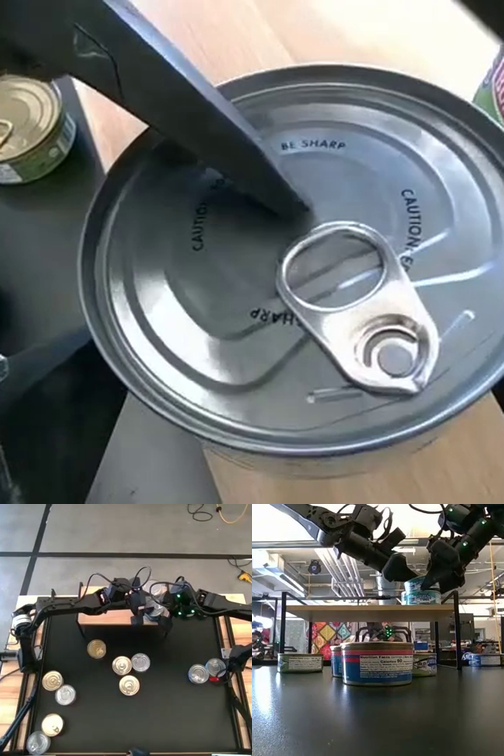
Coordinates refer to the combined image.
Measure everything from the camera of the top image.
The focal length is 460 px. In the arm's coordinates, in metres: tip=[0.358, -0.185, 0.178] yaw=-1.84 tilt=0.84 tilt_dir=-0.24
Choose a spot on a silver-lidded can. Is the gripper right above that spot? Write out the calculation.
Silver-lidded can: at (311, 282)
Going straight down, the gripper lands at: (317, 329)
Gap right in the picture ≈ -0.002 m
Gap up in the picture ≈ 0.003 m
Picture right, in the arm's axes = (cos(yaw), sin(yaw)) = (cos(-1.84), sin(-1.84)) = (-0.266, -0.964)
Picture up, in the arm's axes = (-sin(yaw), cos(yaw)) = (0.964, -0.266)
Move = gap right × picture right + gap up × picture up = -0.002 × (-0.266, -0.964) + 0.003 × (0.964, -0.266) = (0.003, 0.001) m
New position = tip + move = (0.358, -0.185) + (0.003, 0.001) = (0.361, -0.184) m
Distance to move = √(0.003² + 0.001²) = 0.003 m
Lined up (within 0.02 m)? 0.003 < 0.02, so yes
